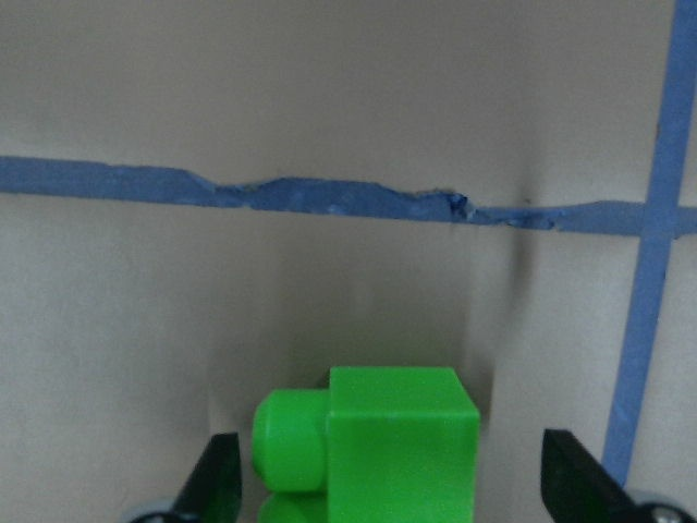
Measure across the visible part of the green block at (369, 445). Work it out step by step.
Physical span ≈ 5.8 cm
Opposite edges: (253, 445), (476, 445)
Apparent span = 476 - 253 = 223 px
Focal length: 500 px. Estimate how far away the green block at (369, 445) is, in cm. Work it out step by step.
Distance = focal length · physical span / apparent span = 500 · 5.8 / 223 = 13.0 cm
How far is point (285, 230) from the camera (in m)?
0.147
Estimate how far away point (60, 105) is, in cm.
13.8
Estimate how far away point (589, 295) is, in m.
0.154
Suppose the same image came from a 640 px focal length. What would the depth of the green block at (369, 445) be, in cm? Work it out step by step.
Distance = focal length · physical span / apparent span = 640 · 5.8 / 223 = 16.6 cm
